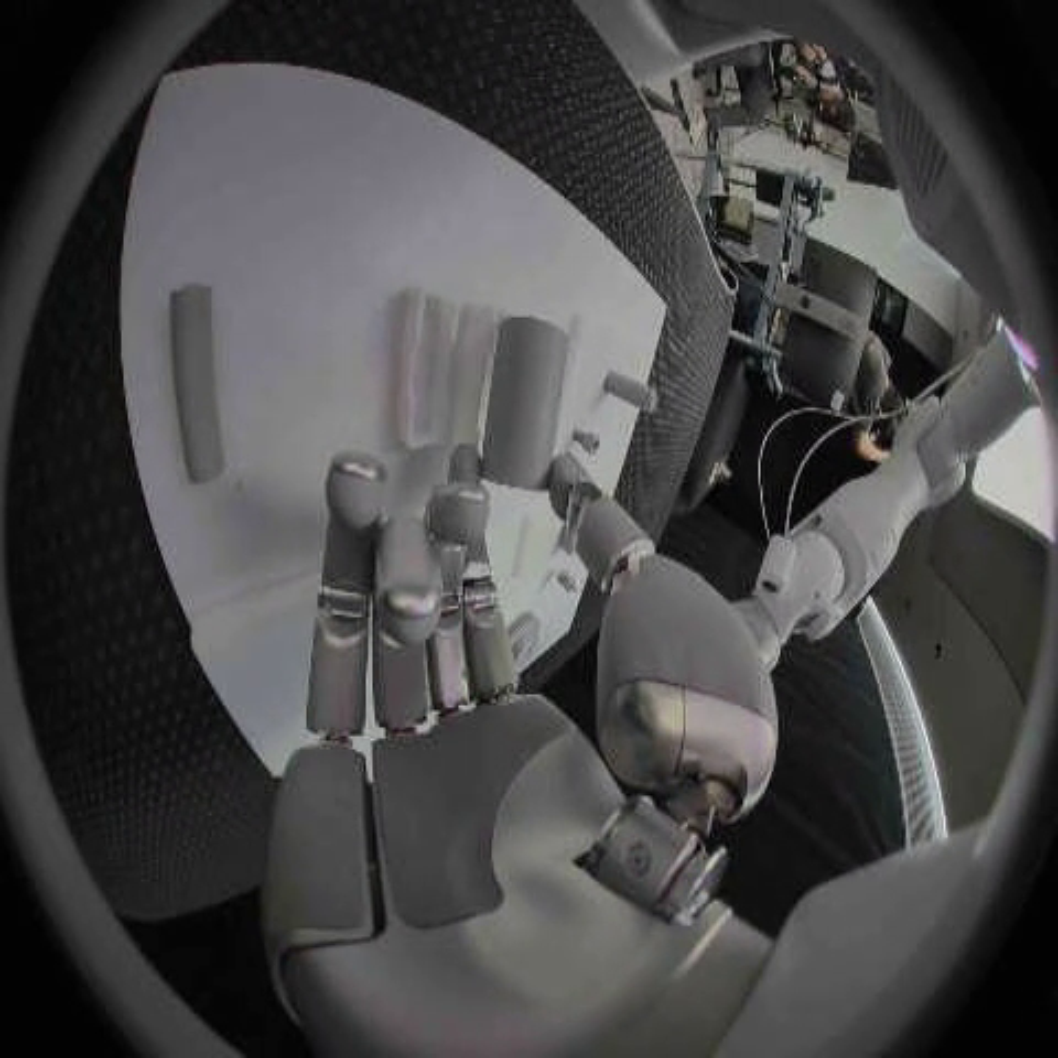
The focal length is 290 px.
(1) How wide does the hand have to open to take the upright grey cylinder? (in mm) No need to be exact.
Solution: 30
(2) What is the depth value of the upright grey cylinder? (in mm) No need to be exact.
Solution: 117
